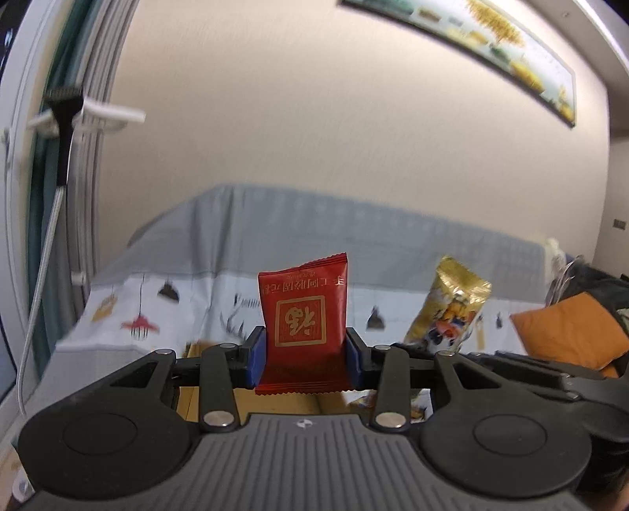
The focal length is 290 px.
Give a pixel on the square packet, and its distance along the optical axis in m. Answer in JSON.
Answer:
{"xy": [305, 326], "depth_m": 0.131}

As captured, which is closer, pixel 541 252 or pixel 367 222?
pixel 367 222

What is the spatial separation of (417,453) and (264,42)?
112.5 centimetres

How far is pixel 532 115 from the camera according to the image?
998 millimetres

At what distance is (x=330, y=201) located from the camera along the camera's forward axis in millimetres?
866

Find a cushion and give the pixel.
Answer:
(570, 334)

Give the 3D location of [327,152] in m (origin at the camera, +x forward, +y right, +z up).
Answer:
(0.933, 0.061, 0.375)

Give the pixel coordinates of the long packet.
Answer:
(448, 305)

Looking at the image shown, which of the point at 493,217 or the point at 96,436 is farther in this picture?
the point at 493,217

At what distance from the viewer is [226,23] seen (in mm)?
757

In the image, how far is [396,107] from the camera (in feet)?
3.044

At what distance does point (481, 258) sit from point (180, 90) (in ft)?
4.055

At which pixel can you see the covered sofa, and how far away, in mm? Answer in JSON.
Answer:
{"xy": [275, 244], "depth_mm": 786}

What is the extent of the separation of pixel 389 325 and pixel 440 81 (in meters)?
0.954

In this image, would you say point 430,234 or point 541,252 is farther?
point 541,252

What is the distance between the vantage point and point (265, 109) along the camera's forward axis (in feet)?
2.858

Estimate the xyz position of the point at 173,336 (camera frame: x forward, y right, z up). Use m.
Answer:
(0.528, -0.269, -0.141)

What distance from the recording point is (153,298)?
23.09 inches

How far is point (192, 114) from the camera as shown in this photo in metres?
0.839

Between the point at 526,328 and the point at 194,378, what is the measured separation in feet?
4.206

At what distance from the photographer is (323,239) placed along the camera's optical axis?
82.5 centimetres
